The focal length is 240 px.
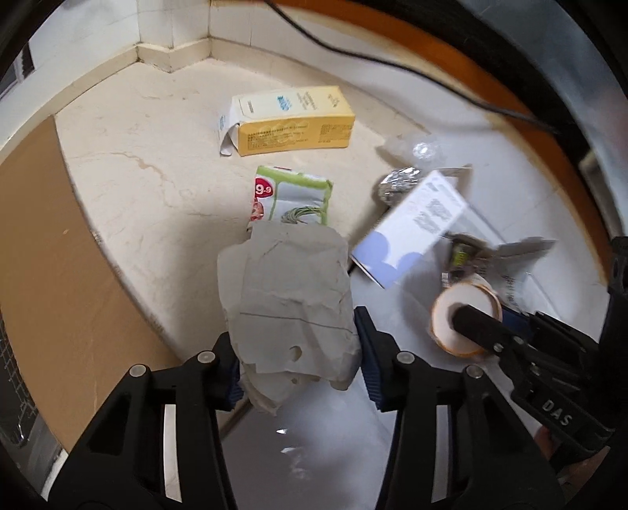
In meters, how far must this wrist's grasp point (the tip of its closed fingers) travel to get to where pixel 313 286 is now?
0.043

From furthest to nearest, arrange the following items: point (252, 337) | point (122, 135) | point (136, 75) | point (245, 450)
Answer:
1. point (136, 75)
2. point (122, 135)
3. point (245, 450)
4. point (252, 337)

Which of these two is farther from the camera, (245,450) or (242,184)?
(242,184)

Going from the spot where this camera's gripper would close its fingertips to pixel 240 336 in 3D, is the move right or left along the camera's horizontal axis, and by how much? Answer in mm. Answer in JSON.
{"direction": "left", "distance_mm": 25}

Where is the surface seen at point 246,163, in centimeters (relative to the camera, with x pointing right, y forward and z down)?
(-5.9, 21.6, -8.1)

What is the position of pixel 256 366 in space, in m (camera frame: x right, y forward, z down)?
(-0.019, 0.080, 0.044)

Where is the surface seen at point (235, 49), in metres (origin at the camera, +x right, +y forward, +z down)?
(-0.123, 0.292, -0.338)

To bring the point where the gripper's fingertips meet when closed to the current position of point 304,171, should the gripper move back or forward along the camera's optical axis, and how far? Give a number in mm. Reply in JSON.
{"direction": "forward", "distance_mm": 92}

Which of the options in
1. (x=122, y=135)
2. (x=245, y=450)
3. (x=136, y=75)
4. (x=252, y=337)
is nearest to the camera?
(x=252, y=337)

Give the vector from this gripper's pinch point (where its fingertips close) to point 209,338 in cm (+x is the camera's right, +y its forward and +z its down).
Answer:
(-6.6, 1.5, 2.7)

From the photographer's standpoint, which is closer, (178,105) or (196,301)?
(196,301)

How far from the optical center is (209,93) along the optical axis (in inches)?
10.15

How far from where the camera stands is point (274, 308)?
0.086 meters

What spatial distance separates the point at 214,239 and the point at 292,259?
4.25 inches

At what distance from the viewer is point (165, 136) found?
0.213 metres

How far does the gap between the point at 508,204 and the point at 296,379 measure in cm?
32.0

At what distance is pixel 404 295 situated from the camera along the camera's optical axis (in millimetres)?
187

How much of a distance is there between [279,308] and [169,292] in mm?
113

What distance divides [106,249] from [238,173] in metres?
0.140

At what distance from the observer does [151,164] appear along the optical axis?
7.69 inches

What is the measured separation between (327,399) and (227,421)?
7.1 centimetres

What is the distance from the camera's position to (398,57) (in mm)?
195

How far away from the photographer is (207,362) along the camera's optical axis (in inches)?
2.90

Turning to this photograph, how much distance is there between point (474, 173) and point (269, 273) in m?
0.287

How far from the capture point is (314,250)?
0.099 m

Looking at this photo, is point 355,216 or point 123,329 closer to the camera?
point 123,329

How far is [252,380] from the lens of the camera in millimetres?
81
